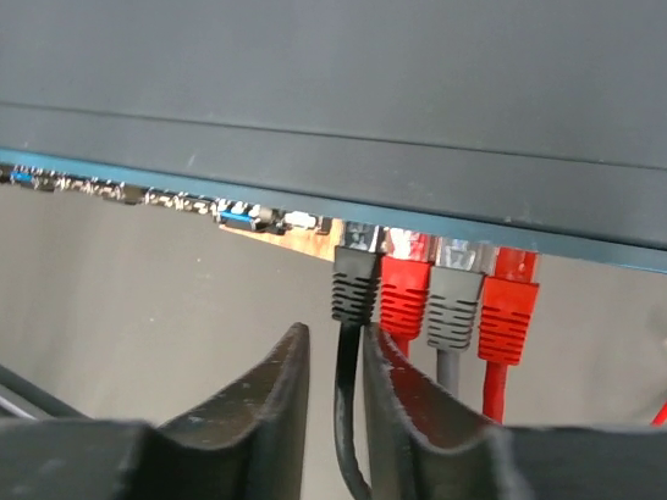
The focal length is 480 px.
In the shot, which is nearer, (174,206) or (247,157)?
(247,157)

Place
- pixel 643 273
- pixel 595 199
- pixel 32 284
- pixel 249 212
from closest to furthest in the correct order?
pixel 595 199 → pixel 249 212 → pixel 643 273 → pixel 32 284

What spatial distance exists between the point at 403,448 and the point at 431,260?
0.075 meters

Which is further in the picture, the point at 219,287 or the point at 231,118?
the point at 219,287

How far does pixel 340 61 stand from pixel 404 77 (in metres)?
0.019

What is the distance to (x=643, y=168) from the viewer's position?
98 millimetres

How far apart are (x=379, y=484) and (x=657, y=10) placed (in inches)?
4.45

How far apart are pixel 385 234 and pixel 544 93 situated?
0.174 feet

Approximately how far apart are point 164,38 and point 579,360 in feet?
1.163

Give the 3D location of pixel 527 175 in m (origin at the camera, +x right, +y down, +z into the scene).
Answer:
(0.044, -0.017, 0.108)

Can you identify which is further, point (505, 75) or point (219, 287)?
point (219, 287)

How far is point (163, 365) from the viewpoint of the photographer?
0.534 m

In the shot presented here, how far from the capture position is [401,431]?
0.070 meters

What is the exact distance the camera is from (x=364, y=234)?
135 mm

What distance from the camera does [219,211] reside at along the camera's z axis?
152 mm

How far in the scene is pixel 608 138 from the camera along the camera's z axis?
0.101m

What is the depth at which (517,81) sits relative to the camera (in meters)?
0.109

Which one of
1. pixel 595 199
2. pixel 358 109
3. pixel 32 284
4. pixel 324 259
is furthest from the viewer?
pixel 32 284

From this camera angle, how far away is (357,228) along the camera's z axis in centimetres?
13.5

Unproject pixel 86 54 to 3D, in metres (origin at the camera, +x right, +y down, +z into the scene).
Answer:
(-0.082, -0.065, 0.163)

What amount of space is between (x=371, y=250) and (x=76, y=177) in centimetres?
11.4

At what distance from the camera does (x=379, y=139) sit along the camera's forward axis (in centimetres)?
12.3

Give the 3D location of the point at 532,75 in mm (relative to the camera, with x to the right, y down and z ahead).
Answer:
(45, -39, 107)
